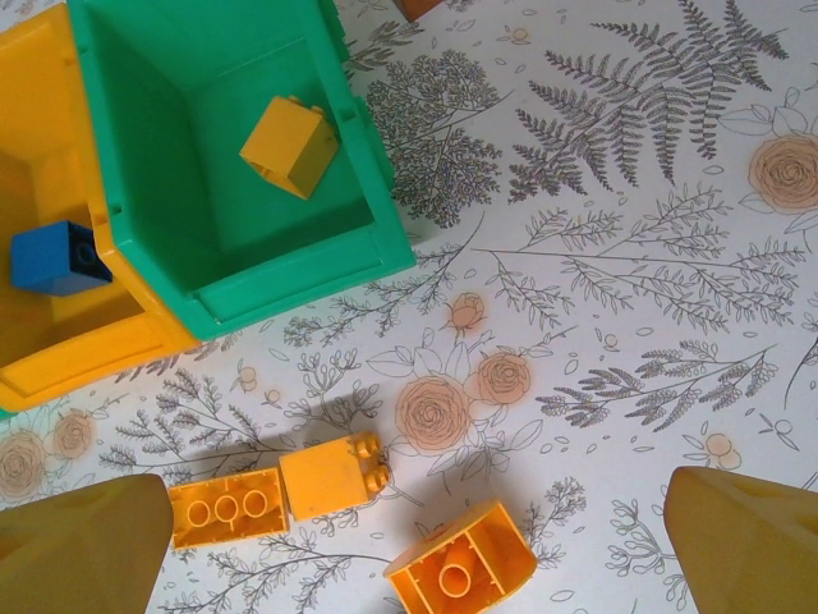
Prompt: Scanning the photo from the right edge inward, does the blue lego at x=55, y=261 show up later than the orange lego at x=334, y=476?
Response: yes

Prompt: Scanning the image column by column from left to right, which do you reach first, the blue lego at x=55, y=261 or the orange lego at x=334, y=476?
Response: the blue lego

